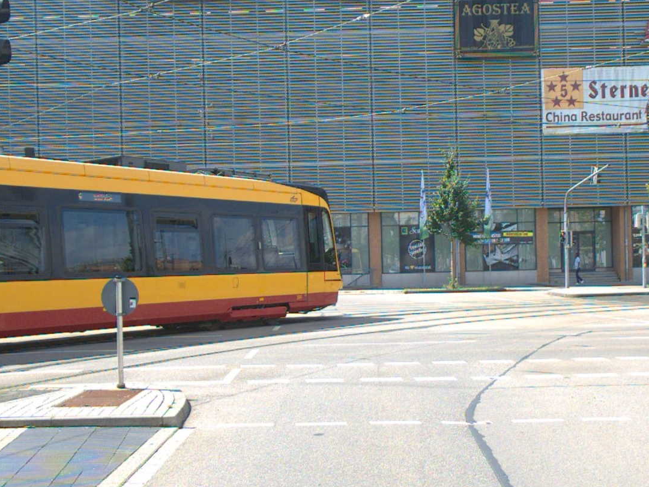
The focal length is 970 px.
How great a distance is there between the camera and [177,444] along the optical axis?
819cm

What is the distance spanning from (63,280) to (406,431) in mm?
10886

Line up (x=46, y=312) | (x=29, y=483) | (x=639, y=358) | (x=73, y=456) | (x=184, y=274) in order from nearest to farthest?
(x=29, y=483) < (x=73, y=456) < (x=639, y=358) < (x=46, y=312) < (x=184, y=274)

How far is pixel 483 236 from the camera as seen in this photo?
177 feet

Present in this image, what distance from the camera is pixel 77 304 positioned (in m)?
18.2

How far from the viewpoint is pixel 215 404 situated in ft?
33.4

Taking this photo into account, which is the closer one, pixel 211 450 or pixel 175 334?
pixel 211 450

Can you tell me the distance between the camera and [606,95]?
6090 cm

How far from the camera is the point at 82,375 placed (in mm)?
13214

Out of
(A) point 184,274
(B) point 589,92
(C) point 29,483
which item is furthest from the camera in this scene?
(B) point 589,92

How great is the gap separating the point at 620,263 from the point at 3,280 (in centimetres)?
5066

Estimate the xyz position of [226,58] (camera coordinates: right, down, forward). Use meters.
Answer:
(-6.97, -12.47, 69.37)

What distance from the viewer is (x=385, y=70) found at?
61.9 meters

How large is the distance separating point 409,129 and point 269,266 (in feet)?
133

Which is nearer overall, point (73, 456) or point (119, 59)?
point (73, 456)

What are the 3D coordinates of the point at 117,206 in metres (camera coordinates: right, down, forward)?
(-4.05, -0.70, 19.23)

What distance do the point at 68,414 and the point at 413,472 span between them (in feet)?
11.8

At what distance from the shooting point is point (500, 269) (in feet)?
203

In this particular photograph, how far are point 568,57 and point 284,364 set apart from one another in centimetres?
5163

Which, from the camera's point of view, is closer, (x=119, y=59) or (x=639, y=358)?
(x=639, y=358)

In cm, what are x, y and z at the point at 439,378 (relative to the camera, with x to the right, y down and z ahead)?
(145, 162, 1213)

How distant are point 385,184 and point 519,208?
28.8ft

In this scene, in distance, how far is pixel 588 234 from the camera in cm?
6353
